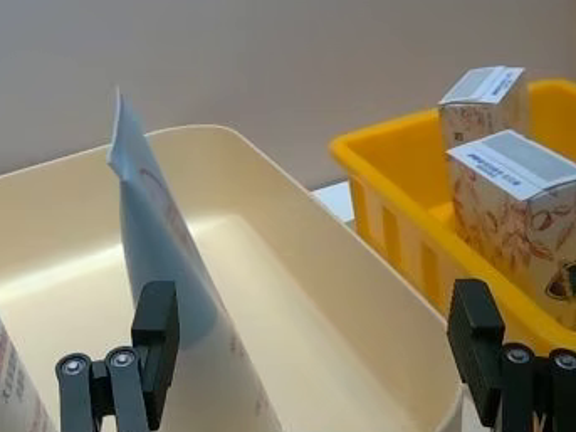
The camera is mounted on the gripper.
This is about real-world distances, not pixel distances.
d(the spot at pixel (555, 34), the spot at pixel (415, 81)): 0.135 meters.
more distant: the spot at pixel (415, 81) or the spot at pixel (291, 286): The spot at pixel (415, 81).
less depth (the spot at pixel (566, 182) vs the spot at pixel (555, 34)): The spot at pixel (566, 182).
